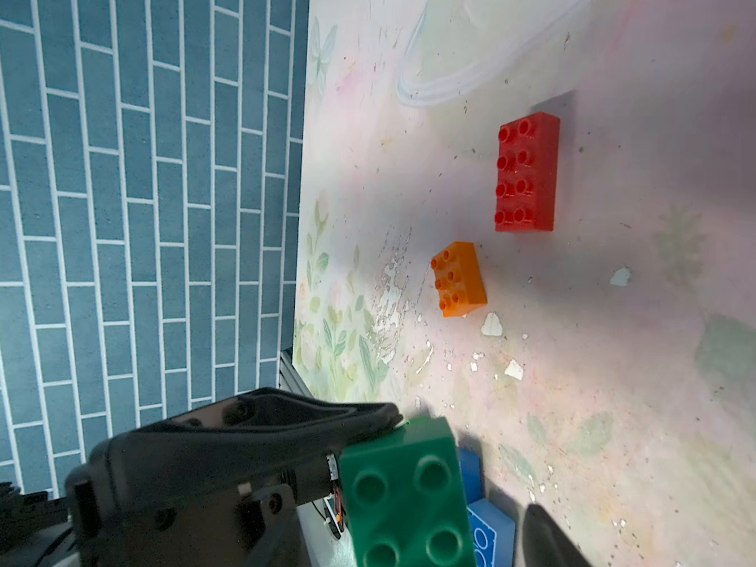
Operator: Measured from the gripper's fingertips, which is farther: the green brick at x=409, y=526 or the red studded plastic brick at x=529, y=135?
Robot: the red studded plastic brick
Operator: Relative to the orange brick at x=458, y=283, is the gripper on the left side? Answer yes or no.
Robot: yes
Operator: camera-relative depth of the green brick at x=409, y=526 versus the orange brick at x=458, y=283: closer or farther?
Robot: closer
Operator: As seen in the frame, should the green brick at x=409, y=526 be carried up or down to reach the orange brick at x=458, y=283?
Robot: up
